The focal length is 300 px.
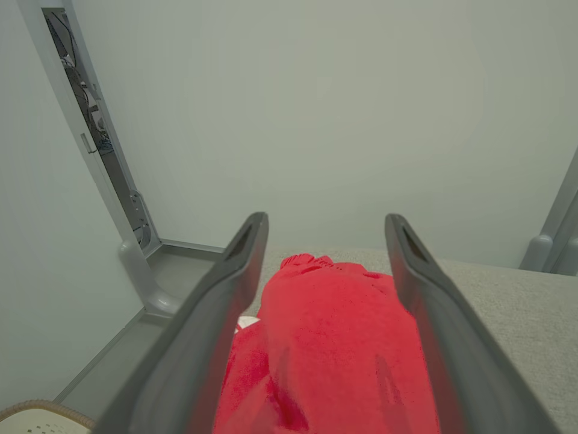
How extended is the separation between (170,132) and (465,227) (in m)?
0.664

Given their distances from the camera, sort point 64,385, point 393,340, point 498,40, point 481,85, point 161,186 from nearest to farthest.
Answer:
1. point 393,340
2. point 498,40
3. point 481,85
4. point 64,385
5. point 161,186

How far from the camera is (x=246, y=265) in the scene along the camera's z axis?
0.082 meters

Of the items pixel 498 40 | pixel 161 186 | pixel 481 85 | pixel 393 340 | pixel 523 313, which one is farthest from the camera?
pixel 161 186

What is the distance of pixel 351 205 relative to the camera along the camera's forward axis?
0.616 m

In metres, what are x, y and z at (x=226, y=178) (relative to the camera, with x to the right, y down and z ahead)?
(-0.144, -0.089, 0.688)

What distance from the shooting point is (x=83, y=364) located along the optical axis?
1.822 ft

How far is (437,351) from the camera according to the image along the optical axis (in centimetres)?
6.3

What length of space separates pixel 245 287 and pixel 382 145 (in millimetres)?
509

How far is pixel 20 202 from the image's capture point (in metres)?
0.428

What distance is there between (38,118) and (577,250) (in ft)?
3.064

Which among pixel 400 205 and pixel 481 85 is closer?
pixel 481 85

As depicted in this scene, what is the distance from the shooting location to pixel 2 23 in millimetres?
369

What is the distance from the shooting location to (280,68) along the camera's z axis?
0.524m

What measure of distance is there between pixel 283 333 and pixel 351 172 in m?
0.465

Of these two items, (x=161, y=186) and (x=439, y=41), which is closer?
(x=439, y=41)

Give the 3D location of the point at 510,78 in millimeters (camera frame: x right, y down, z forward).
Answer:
(343, -216, 411)

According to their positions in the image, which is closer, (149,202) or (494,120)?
(494,120)

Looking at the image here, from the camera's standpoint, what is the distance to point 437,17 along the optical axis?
16.02 inches

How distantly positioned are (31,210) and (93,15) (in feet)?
1.384

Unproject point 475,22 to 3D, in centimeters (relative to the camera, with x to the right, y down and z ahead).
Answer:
(27.6, -28.9, 39.4)

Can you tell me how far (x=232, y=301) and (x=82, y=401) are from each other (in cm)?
65.9

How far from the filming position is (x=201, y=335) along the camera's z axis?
6.6 centimetres
